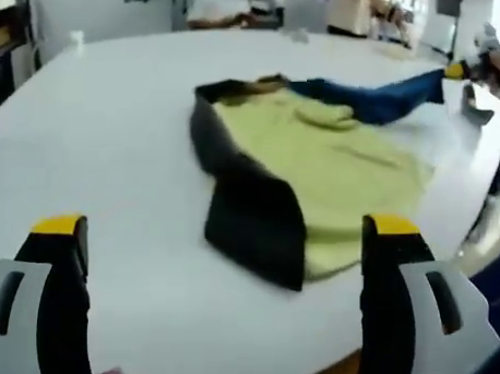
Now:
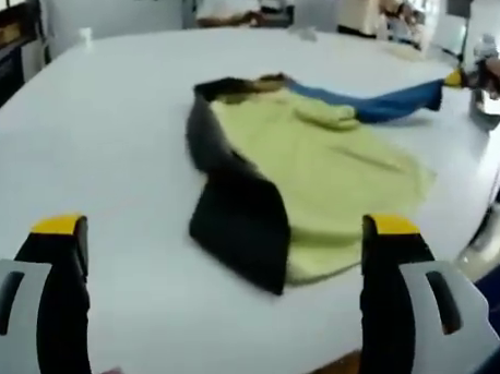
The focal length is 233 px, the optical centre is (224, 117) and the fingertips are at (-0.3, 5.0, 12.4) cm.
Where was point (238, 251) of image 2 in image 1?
[254, 251]
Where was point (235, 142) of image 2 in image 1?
[241, 143]
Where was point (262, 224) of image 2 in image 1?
[273, 224]
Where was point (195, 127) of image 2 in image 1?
[200, 129]
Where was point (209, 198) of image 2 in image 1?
[219, 201]
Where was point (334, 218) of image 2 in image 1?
[346, 215]
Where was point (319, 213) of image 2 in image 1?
[329, 210]
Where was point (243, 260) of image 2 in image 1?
[260, 259]
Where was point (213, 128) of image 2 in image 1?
[218, 129]
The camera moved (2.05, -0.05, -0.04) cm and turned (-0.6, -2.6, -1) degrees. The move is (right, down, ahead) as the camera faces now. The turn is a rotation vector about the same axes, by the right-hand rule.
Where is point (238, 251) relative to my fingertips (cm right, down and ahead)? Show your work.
In image 1: (254, 251)
Lens distortion: too large to triangulate
Estimated depth ≈ 17.8 cm
Right of the camera ≈ 1.2 cm
Down from the camera ≈ 11.7 cm
From the fingertips = (right, down, depth) - fingertips = (1.2, 11.7, 17.8) - (-0.3, 5.0, 12.4) = (1.5, 6.7, 5.4) cm
Would the fingertips close on that exact spot? no
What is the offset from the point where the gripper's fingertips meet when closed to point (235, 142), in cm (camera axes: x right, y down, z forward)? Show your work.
In image 1: (241, 143)
Lens distortion: small
Without the rotation = (241, 143) rotated by (0.6, 2.6, 1) degrees = (251, 141)
Disparity in x = 251 - 235 = 16 px
Pixels from centre = 251 - 224 = 27 px
Depth = (focal length · move right - pixels from centre · move ahead) / disparity = (233 · 2.05 - 27 · (-0.04)) / 16 = (477.65 - (-1.08)) / 16 = 478.73 / 16 = 29.9 cm
Right of the camera = (x - centre x) · depth / focal length = (235 - 224) · 29.9 / 233 = 1.4 cm
Down from the camera = (y - centre y) · depth / focal length = (142 - 117) · 29.9 / 233 = 3.2 cm
From the fingertips = (right, down, depth) - fingertips = (1.4, 3.2, 29.9) - (-0.3, 5.0, 12.4) = (1.7, -1.8, 17.5) cm
Would the fingertips close on that exact spot? no
